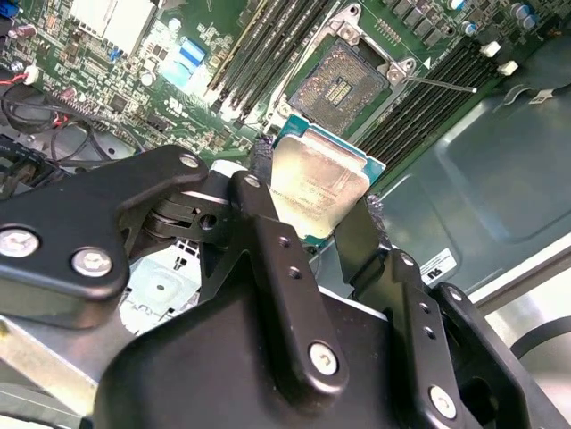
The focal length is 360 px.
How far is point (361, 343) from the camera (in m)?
0.080
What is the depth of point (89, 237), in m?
0.066
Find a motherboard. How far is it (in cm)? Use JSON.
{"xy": [205, 76], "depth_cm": 26.5}
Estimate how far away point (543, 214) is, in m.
0.183
